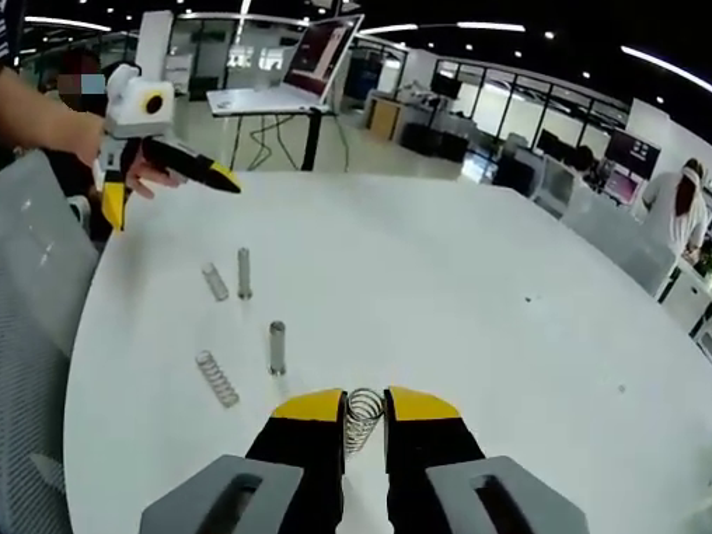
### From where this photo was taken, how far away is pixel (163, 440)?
about 157 mm

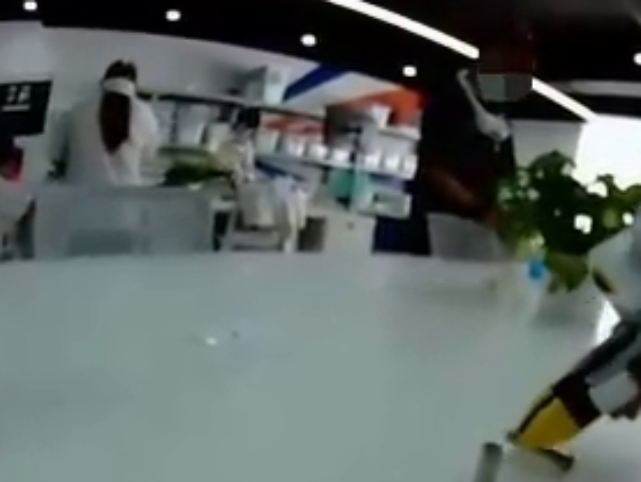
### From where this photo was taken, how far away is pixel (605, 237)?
about 798 mm

